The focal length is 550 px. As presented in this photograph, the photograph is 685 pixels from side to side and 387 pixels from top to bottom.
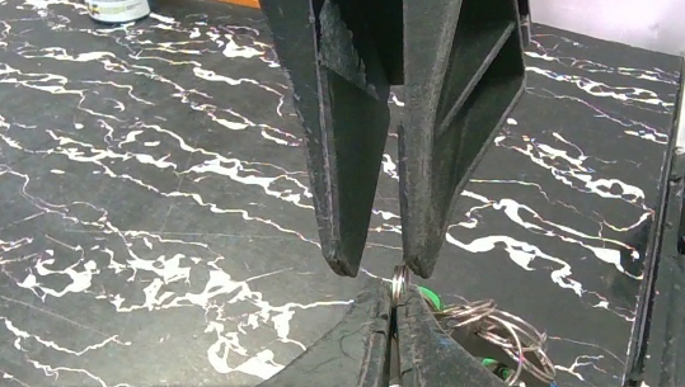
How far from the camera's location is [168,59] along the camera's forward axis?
0.562 metres

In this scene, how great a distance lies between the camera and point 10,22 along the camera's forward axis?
619 mm

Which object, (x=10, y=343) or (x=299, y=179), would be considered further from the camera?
(x=299, y=179)

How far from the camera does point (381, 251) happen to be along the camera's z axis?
36.3 cm

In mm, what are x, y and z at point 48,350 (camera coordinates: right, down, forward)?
(-158, 86, 310)

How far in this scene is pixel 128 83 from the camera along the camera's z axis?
0.528 metres

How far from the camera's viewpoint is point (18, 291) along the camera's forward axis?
0.343 m

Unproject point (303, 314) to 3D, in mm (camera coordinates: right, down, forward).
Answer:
(-22, 71, 325)

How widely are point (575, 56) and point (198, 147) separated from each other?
0.402 meters

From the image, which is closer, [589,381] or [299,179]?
[589,381]

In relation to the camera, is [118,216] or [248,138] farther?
[248,138]

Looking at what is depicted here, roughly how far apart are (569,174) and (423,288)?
177 mm

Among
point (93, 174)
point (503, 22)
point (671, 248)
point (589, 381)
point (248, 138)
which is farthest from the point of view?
point (248, 138)

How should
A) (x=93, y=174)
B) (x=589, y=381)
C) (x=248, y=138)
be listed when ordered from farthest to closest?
(x=248, y=138) → (x=93, y=174) → (x=589, y=381)

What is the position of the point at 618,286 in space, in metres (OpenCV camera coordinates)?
(0.179, 0.060, 0.336)

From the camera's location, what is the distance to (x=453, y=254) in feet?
1.183

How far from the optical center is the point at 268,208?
1.301 feet

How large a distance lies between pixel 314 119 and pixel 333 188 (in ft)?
0.060

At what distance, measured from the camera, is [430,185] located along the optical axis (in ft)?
0.443

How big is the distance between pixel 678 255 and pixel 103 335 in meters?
0.372

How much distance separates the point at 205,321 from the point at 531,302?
196 millimetres

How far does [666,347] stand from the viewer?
11.94 inches

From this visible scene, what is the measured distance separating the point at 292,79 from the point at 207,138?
32.8 centimetres
